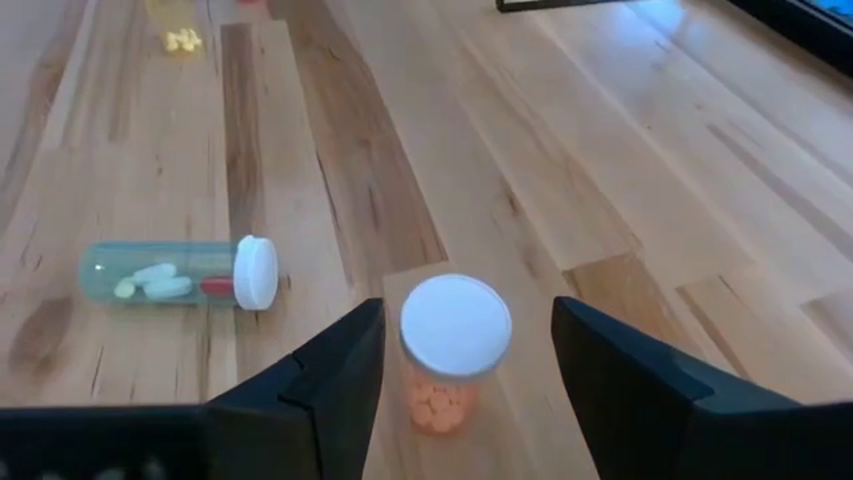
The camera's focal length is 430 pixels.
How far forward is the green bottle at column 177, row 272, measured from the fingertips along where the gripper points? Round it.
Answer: 2 inches
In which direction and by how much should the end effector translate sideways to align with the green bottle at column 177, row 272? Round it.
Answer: 4 inches to the left
